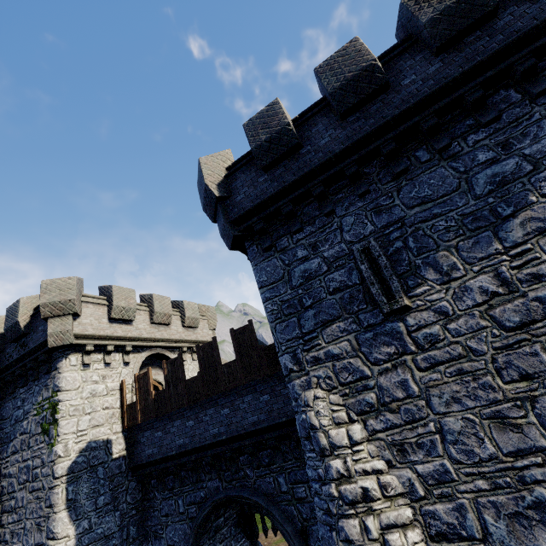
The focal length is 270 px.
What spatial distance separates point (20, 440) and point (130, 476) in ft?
16.5

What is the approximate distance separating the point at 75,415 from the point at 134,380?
8.12ft

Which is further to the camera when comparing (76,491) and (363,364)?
(76,491)

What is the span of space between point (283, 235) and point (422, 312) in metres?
4.16

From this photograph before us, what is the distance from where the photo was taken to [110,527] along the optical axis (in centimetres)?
1055

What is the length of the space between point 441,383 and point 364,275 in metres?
2.69

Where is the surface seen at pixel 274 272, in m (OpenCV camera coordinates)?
(0.04, -0.01, 7.93)

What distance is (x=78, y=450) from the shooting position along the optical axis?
36.1 ft

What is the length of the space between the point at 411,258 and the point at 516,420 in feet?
11.3

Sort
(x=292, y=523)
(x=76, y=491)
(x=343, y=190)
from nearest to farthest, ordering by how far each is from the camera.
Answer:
(x=343, y=190)
(x=292, y=523)
(x=76, y=491)

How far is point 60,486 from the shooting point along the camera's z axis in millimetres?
10164

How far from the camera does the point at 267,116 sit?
26.9 feet

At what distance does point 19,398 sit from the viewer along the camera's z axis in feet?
42.3

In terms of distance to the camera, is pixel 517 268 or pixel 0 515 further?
pixel 0 515

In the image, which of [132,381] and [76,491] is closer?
[76,491]

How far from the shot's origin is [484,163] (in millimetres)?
6047

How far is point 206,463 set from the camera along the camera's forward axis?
10688mm

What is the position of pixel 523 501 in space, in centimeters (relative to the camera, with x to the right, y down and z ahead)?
(416, 379, 453)

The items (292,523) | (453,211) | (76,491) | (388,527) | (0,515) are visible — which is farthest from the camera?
(0,515)

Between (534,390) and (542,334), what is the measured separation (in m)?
0.99

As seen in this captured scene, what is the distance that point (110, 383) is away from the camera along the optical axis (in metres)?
13.2

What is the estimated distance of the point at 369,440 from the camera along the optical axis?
5.77m

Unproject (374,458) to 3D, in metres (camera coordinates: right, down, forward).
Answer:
(2.08, 3.81, 5.61)
